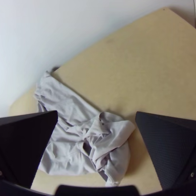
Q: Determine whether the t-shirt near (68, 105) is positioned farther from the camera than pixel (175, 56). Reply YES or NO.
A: YES
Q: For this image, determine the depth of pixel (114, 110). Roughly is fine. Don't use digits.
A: Thirty-five centimetres
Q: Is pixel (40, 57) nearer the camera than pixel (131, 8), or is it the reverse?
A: Pixel (131, 8)
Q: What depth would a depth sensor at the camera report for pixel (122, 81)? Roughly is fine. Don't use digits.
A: Thirty-seven centimetres
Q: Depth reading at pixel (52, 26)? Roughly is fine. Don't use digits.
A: Forty-four centimetres
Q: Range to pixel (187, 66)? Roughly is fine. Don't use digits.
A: Twenty-seven centimetres
